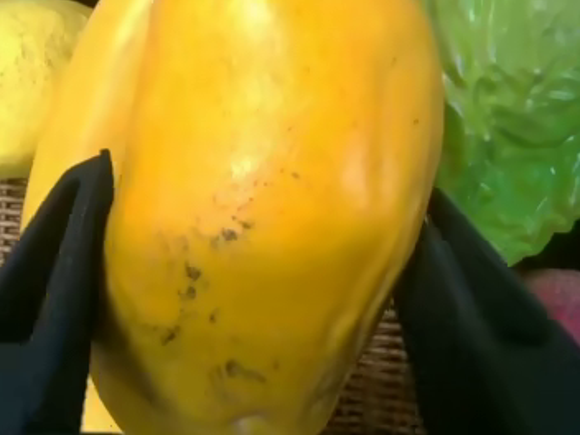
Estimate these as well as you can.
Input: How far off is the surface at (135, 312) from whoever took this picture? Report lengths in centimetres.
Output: 9.5
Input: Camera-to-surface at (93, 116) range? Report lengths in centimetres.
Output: 13.0
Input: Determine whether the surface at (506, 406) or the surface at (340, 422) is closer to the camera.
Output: surface at (506, 406)
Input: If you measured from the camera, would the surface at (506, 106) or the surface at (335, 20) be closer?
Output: surface at (335, 20)
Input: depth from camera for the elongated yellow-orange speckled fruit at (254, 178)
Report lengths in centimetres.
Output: 8.4
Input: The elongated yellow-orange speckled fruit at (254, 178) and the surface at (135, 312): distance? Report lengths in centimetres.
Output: 3.4
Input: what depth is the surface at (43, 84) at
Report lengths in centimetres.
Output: 15.7
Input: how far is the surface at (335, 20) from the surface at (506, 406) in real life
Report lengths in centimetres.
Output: 6.2
